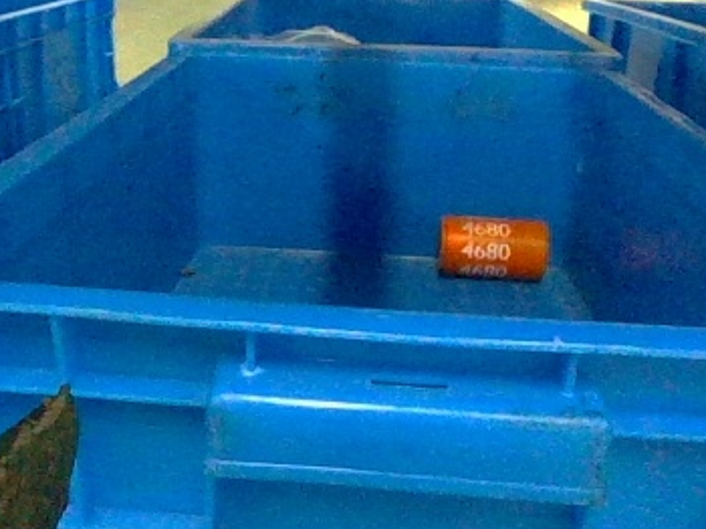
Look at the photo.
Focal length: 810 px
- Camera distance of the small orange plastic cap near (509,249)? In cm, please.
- 58.4 cm
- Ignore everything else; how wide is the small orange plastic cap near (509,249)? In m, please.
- 0.043 m
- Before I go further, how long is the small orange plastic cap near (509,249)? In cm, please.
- 7.8 cm
